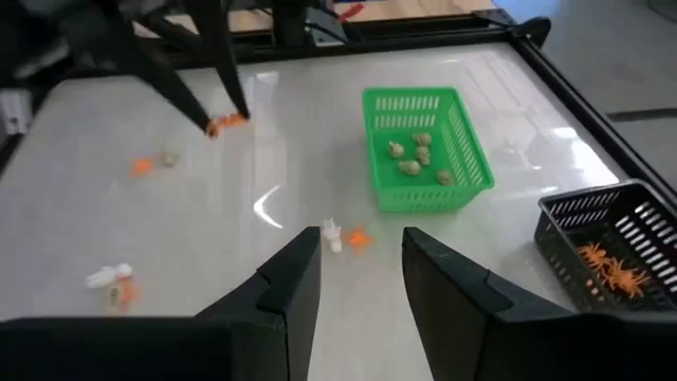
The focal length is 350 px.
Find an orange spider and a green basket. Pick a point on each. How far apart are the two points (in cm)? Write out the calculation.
Orange spider: at (593, 254), depth ≈ 32.4 cm
Green basket: at (409, 110), depth ≈ 41.8 cm
Gap in the image plane ≈ 22.1 cm
Depth gap = 41.8 − 32.4 = 9.4 cm
Straight-line distance = √(gap in the image plane² + depth gap²) = √(22.1² + 9.4²) = 24.0 cm
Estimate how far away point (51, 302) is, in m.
0.30
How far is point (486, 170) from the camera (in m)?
0.32
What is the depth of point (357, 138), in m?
0.43
